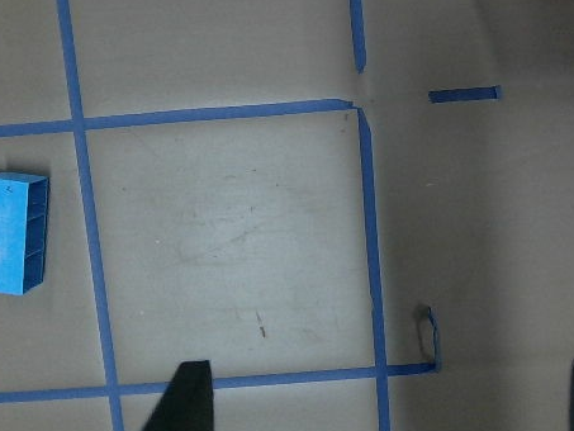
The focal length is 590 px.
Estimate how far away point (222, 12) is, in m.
0.48
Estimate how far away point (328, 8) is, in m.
0.48
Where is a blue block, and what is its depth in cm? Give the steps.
Location: (5, 231)
Opposite edges: (2, 293), (6, 171)
Span in pixels = √((6 − 2)² + (293 − 171)²) = 122 px
Physical span ≈ 10.0 cm
Depth = focal length × physical span / span in pixels = 590 × 10.0 / 122 = 48.4 cm
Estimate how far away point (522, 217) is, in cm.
50.6
